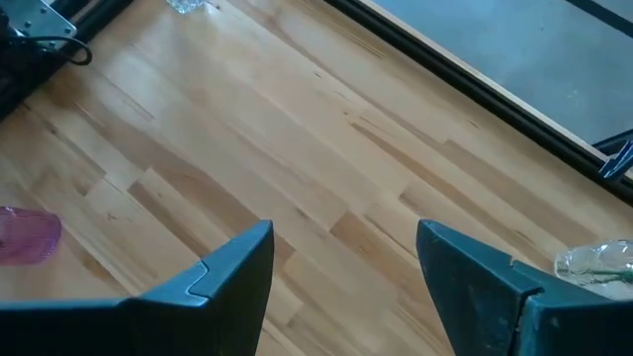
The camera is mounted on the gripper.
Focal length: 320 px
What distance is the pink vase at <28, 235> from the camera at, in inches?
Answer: 15.3 inches
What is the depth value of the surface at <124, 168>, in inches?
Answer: 17.5 inches
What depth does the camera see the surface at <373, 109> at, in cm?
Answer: 45.8 centimetres
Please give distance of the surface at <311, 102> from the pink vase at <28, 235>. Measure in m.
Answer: 0.394 metres
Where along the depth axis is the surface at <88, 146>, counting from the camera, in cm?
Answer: 45.2 centimetres
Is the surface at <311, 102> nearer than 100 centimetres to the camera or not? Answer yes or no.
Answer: yes
